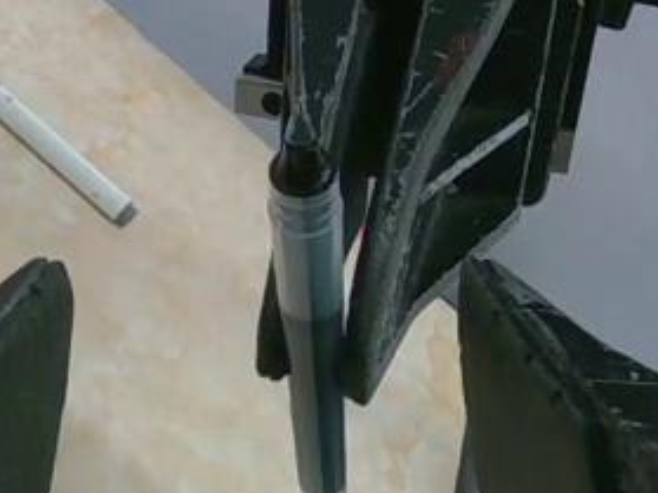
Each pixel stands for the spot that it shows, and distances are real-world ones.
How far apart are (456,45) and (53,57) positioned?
428 mm

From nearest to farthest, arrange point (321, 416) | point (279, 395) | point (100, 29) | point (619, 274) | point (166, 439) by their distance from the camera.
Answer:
point (321, 416) < point (166, 439) < point (279, 395) < point (100, 29) < point (619, 274)

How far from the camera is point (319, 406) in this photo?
0.571 ft

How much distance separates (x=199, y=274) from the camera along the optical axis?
1.696 ft

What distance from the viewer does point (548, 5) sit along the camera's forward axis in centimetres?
20.3

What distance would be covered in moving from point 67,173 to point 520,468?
0.412 metres

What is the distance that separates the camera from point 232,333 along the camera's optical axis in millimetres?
504

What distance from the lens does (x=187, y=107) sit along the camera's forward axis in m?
0.624

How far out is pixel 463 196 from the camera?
0.207 m

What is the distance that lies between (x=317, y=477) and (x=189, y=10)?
58.2cm

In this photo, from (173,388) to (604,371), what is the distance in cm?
36.2

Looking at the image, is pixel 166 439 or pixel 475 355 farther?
pixel 166 439

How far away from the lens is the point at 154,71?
627mm

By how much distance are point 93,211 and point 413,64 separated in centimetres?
34.1

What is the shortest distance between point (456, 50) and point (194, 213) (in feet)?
1.270

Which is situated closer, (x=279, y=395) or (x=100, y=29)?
(x=279, y=395)

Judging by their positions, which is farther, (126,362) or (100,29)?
(100,29)

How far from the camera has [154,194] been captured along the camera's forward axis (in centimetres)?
53.8

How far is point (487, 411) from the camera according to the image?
4.92 inches

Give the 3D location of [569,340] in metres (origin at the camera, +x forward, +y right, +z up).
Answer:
(0.112, 0.025, -0.010)

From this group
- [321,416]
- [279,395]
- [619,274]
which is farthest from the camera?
[619,274]

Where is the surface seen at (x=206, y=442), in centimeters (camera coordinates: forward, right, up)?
(44.0, -5.3, -8.2)

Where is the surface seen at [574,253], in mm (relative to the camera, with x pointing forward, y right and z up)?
(741, 172, -4)
